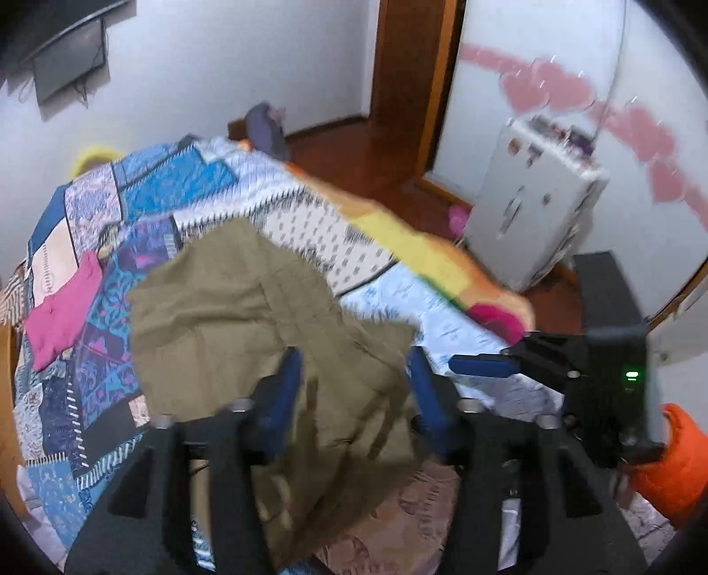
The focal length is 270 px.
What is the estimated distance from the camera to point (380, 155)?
170.9cm

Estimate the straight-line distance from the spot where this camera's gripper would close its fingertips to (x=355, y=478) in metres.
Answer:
0.104

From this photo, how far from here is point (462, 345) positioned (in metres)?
0.262

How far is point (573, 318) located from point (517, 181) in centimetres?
73.3

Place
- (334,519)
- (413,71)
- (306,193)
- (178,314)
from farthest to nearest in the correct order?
(413,71) > (306,193) > (178,314) > (334,519)

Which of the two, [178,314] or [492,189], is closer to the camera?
[178,314]

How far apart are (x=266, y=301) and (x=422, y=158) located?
1327 millimetres

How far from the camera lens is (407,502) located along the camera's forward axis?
15.5cm

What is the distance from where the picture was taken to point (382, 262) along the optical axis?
0.339 metres

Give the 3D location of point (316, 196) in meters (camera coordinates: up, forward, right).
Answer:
(0.146, 0.428, -0.064)

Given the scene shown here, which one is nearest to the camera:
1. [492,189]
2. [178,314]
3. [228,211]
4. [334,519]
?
[334,519]

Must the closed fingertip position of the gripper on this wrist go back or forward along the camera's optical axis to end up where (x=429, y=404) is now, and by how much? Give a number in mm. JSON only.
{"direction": "back", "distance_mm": 45}

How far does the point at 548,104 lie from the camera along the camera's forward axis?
0.699 meters

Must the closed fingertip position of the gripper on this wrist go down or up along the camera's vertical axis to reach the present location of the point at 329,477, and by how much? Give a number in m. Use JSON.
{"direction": "down", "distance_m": 0.095}

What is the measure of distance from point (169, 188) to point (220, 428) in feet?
1.835

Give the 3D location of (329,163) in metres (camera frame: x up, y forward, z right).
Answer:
(0.761, 1.585, -0.161)

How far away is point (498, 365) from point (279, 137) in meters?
1.615

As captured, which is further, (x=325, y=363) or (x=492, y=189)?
(x=492, y=189)

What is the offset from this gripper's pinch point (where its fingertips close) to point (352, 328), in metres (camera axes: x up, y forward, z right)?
(-0.004, 0.113, -0.003)

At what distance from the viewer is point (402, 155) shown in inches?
68.61

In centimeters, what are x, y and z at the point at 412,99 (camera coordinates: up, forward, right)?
(139.1, 166.0, 42.6)

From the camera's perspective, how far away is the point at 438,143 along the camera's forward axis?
1219 mm

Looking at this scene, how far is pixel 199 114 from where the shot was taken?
111.9cm

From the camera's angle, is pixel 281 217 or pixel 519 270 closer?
pixel 281 217

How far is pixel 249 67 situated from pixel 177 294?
64.42 inches

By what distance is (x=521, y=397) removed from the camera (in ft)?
0.756

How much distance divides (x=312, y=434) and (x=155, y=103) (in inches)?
62.86
